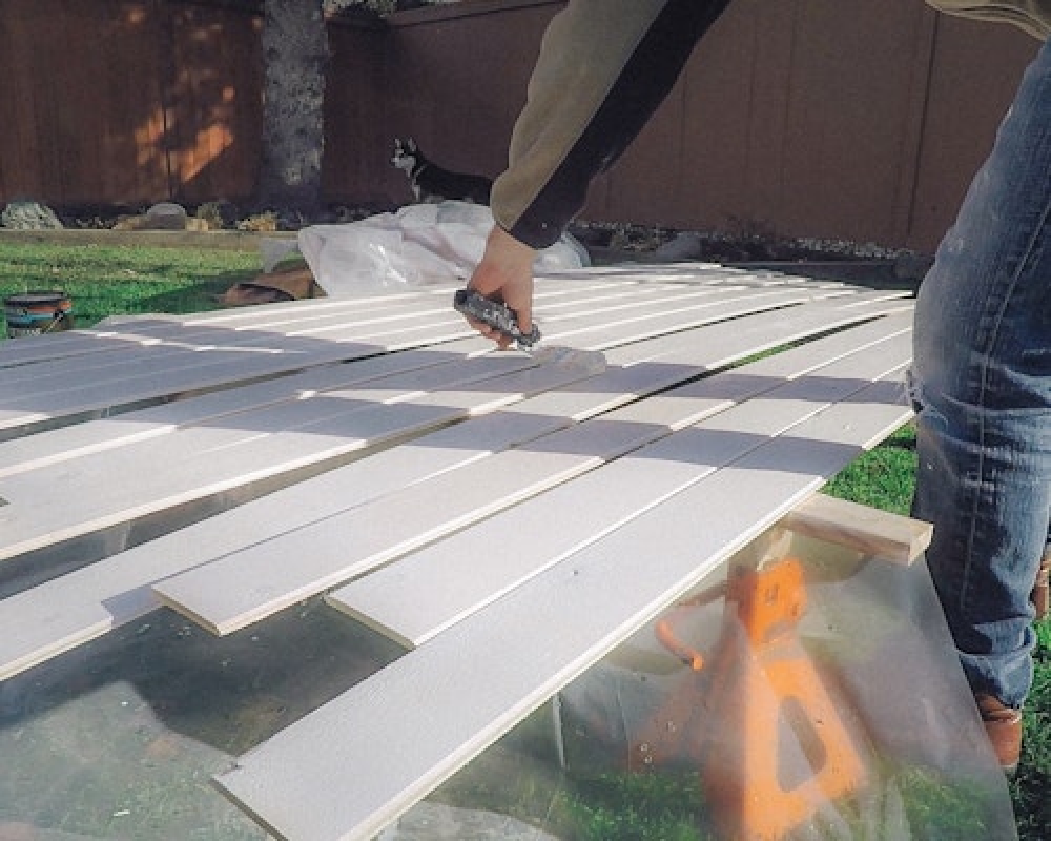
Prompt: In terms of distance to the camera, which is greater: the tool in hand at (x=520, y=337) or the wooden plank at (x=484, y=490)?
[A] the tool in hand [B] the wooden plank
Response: [A] the tool in hand

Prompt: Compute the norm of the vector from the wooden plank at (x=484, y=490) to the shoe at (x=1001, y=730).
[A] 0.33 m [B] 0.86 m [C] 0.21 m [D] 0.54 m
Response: [B] 0.86 m

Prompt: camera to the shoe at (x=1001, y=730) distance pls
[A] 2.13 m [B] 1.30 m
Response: [A] 2.13 m

